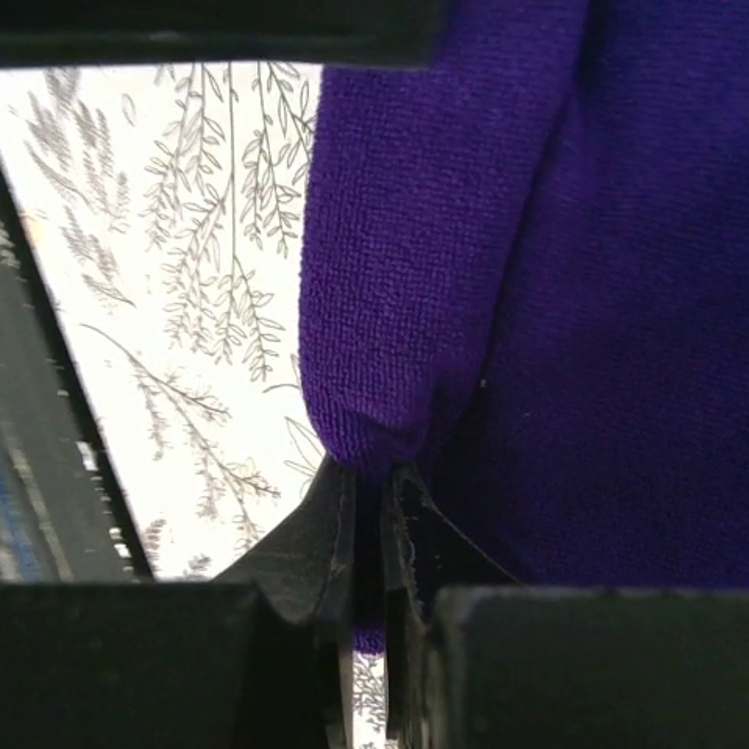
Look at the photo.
Operator: Do you know how far the fingertips are from the purple cloth at pixel <665, 281> in cm?
Robot: 7.0
